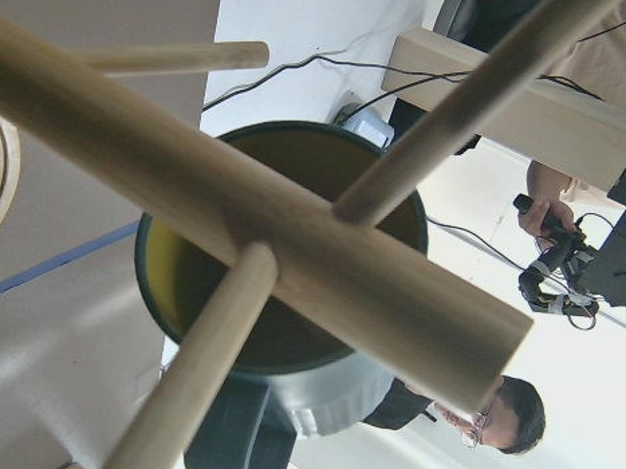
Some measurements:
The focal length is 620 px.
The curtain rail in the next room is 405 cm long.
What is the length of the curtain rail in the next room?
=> 405 cm
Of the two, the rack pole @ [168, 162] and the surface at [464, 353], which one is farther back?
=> the rack pole @ [168, 162]
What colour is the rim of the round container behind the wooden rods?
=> Dark green
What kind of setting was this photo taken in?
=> It is an indoor room with pale surfaces, cables and equipment around.
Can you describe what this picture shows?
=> A wooden rack with a thick pole and thinner pegs is seen close up in front of a round, dark-rimmed container, with a person wearing glasses and another person's hand near some equipment in the background.
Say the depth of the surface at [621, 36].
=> 124.8 cm
